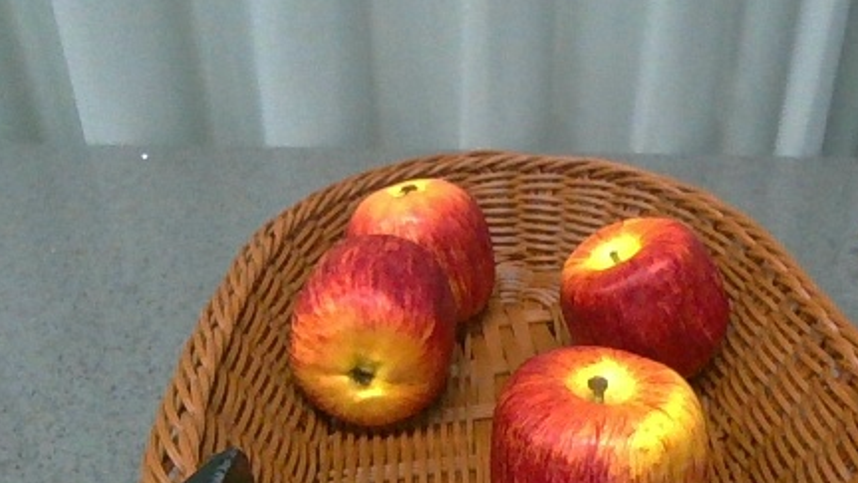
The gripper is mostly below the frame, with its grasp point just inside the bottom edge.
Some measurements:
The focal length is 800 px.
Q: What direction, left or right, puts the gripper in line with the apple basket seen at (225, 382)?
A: Pretty sure it's left.
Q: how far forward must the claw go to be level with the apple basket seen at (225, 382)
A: 14.4cm or so.
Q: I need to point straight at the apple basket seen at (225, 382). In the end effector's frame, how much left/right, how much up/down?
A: The gripper should go 10.3cm left and 9.4cm down.
